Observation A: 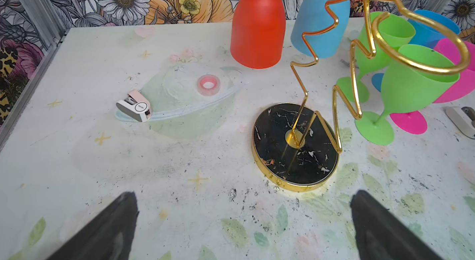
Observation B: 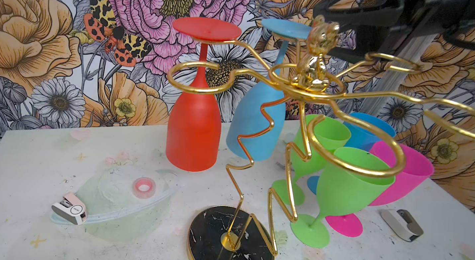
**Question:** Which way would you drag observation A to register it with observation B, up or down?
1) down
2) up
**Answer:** 1)

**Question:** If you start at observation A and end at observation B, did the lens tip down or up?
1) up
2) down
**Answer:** 1)

